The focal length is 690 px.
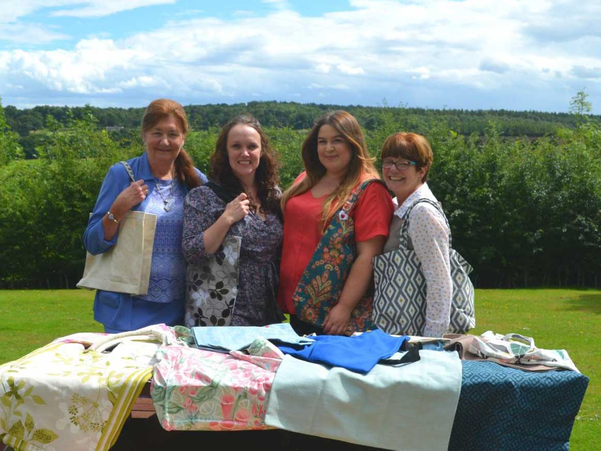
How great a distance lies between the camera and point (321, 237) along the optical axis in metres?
3.85

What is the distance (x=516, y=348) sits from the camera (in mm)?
3269

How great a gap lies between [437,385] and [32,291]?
2074 centimetres

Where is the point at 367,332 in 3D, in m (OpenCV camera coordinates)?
(0.33, 0.53, 3.42)

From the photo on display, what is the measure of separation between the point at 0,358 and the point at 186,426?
803 centimetres

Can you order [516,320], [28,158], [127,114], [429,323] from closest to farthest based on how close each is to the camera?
[429,323], [516,320], [127,114], [28,158]

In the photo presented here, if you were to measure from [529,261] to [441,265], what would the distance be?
24406 mm

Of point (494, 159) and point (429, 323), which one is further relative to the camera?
point (494, 159)

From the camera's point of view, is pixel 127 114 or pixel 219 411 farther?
pixel 127 114

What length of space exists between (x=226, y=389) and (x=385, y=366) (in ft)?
2.30

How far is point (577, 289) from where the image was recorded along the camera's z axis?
80.5 ft

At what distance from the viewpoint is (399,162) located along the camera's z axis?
12.3 feet

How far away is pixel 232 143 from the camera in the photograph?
3.92 meters

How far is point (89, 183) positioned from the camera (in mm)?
26900

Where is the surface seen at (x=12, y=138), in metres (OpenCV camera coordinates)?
(-19.75, -5.96, 47.02)

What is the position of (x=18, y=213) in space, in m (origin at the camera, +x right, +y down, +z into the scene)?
(-11.20, -0.49, 27.31)

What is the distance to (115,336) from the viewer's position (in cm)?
342

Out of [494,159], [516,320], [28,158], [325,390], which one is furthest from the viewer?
[28,158]

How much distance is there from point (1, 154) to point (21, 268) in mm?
16098

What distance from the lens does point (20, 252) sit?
2713cm

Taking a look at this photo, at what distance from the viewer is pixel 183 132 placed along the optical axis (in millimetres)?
4031

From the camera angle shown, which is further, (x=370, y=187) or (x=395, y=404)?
(x=370, y=187)

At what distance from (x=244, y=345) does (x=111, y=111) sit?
4629 centimetres
